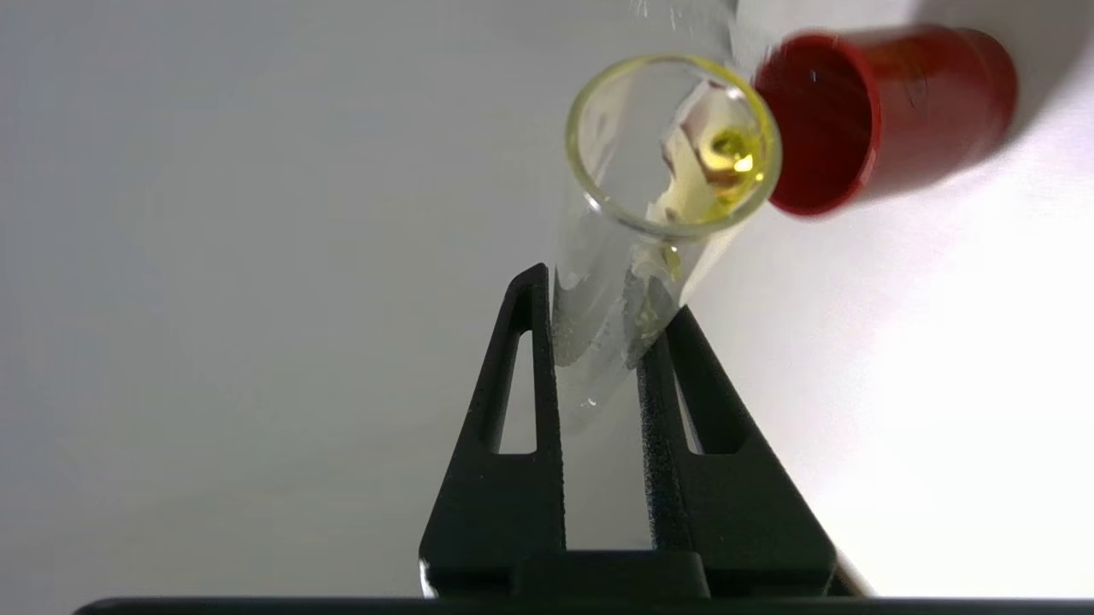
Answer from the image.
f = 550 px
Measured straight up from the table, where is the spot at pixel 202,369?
Its height is 42.6 centimeters.

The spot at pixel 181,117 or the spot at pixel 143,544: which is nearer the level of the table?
The spot at pixel 181,117 is lower.

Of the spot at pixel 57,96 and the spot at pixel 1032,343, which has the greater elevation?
It's the spot at pixel 57,96.

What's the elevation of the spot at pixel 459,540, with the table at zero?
It's 28.5 centimeters up.

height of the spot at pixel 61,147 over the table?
It's 43.5 centimeters up.

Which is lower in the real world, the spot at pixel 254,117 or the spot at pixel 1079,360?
It's the spot at pixel 1079,360.

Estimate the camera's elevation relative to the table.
The camera is at 28.8 centimeters.

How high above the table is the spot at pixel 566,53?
It's 12.6 centimeters up.

